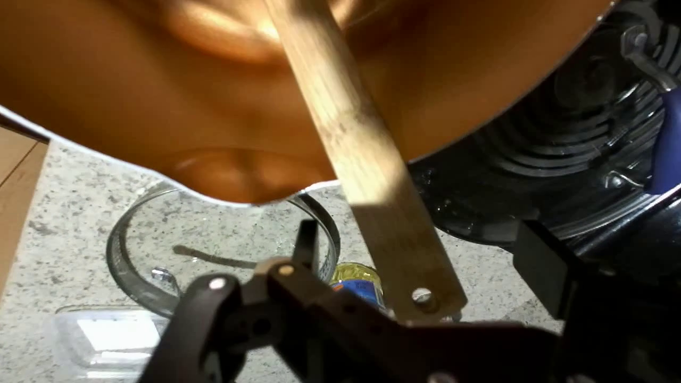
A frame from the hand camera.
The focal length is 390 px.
depth of the surface at (340, 199):
401 mm.
closer to camera (the surface at (425, 89) vs the surface at (49, 65)):
The surface at (49, 65).
deeper object, the surface at (573, 282) vs the surface at (443, 186):
The surface at (443, 186).
